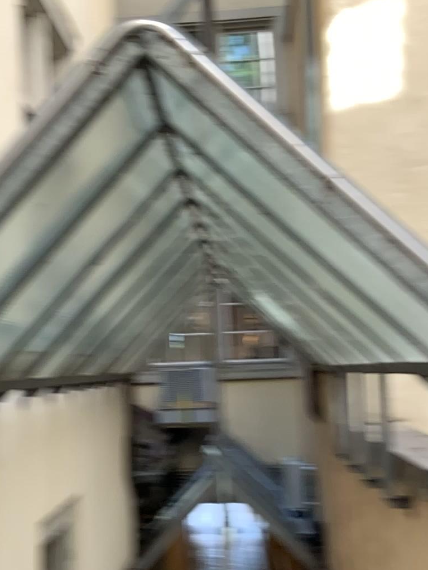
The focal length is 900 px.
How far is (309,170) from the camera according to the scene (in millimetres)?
2064

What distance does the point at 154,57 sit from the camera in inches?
83.0

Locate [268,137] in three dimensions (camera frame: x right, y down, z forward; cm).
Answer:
(12, -33, 207)

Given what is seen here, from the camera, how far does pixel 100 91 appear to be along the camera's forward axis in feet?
7.01

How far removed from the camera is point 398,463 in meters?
3.65

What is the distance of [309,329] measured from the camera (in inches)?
147

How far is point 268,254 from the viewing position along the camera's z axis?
3.29m

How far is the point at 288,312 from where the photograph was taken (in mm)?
3757

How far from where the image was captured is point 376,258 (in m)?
2.06

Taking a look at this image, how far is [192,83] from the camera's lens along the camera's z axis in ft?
6.91
